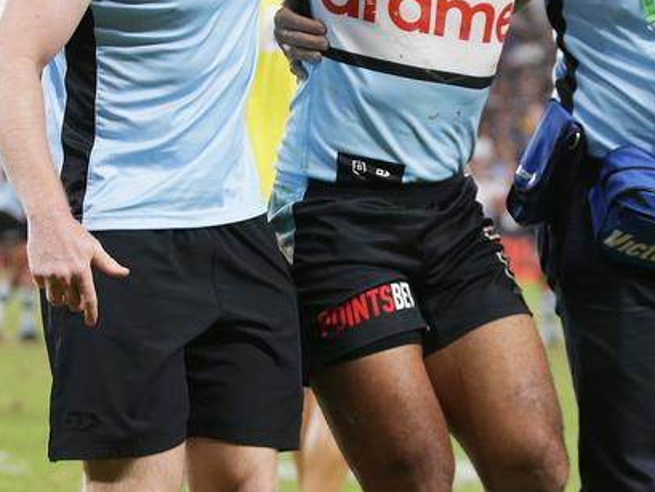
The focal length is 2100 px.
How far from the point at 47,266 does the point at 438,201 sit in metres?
1.13

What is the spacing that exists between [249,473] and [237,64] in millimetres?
923

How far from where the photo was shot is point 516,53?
4158cm

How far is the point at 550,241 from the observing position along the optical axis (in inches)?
208

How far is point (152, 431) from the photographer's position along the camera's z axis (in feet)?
14.8

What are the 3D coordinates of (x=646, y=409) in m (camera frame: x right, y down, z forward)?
(0.76, 0.39, 4.99)

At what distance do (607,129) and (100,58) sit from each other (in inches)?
51.6

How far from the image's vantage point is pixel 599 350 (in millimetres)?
5048

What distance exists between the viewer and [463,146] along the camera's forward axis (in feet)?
16.5

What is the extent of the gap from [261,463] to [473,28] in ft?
3.77

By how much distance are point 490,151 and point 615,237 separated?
2930 cm

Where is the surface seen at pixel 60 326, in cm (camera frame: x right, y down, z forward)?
(-58, 17, 455)

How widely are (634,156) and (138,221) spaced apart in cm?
125

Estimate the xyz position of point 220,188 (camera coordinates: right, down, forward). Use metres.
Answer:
(-0.24, -0.13, 4.69)

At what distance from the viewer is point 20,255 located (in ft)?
68.1

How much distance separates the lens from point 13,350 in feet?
62.7

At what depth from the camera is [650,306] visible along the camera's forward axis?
200 inches

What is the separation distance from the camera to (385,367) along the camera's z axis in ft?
15.7
